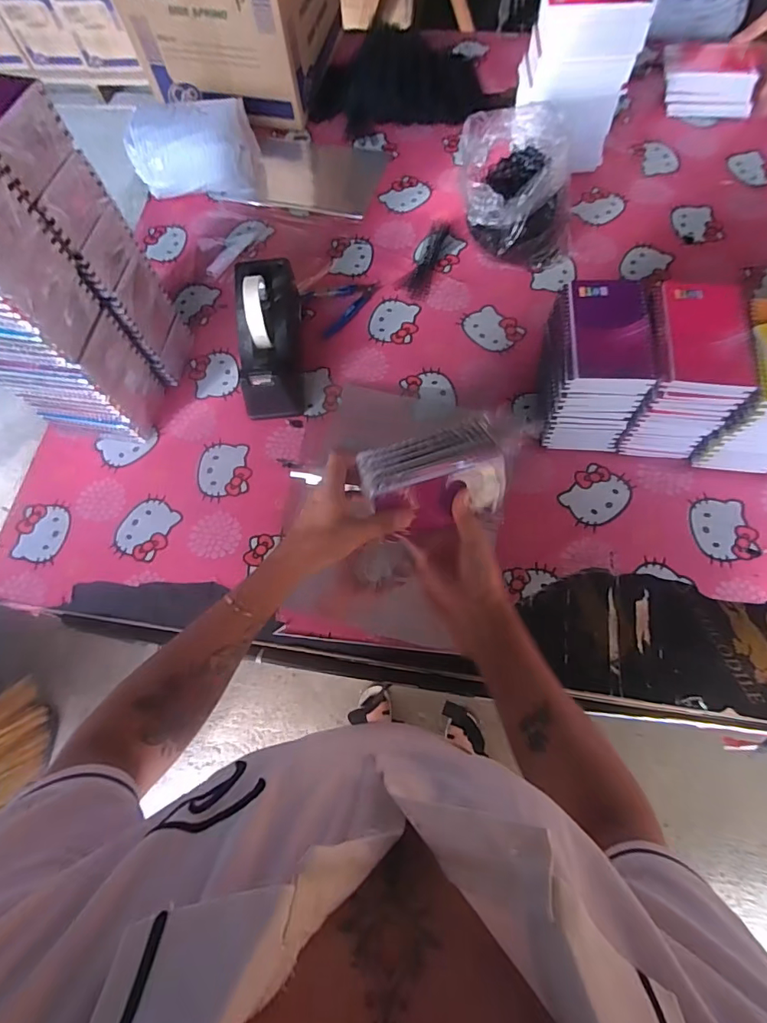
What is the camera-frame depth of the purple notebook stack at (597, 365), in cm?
58.3
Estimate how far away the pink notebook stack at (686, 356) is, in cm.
57.5
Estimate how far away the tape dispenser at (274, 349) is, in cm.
66.0
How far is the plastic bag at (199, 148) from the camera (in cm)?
80.8
